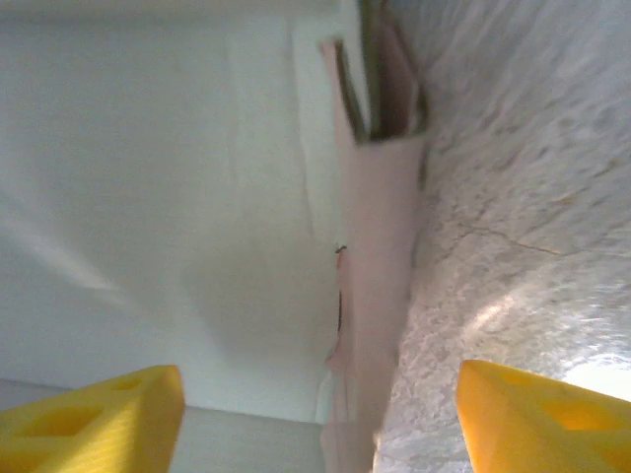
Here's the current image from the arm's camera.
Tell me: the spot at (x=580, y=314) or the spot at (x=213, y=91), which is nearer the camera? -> spot at (x=213, y=91)
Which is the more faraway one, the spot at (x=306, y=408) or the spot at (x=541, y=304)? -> spot at (x=306, y=408)
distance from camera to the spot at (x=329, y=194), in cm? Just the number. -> 7.2
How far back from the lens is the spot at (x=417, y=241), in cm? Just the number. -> 7.6
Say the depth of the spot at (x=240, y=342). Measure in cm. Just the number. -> 10.9
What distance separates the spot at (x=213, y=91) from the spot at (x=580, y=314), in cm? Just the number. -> 8.6
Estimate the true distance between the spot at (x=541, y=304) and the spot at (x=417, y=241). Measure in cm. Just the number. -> 3.2
